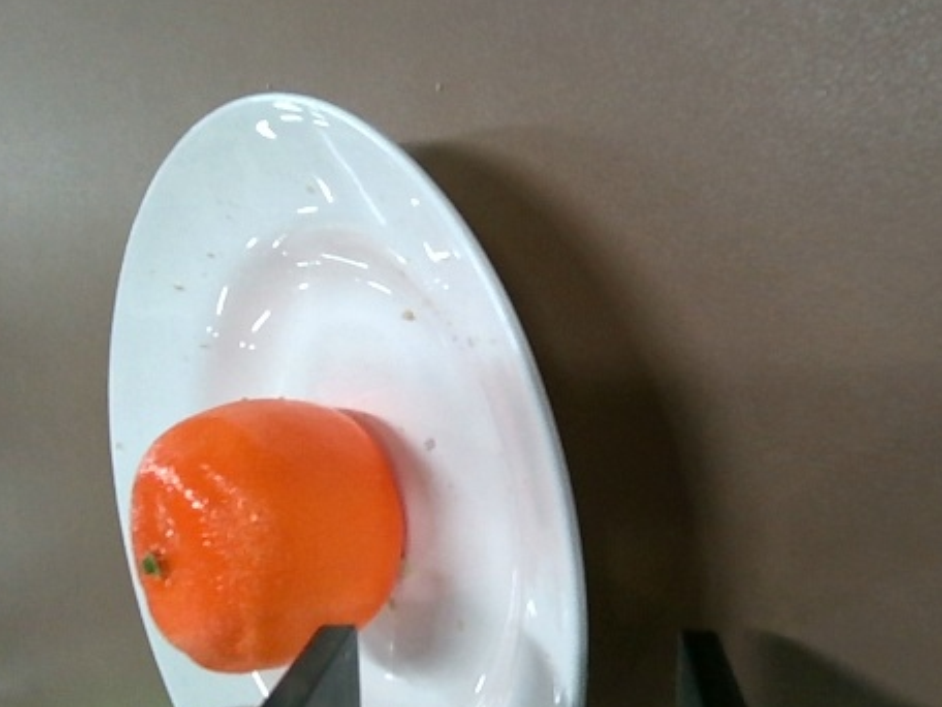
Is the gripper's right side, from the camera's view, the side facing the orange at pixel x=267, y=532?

no

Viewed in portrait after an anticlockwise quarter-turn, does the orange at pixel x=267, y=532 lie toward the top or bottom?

bottom

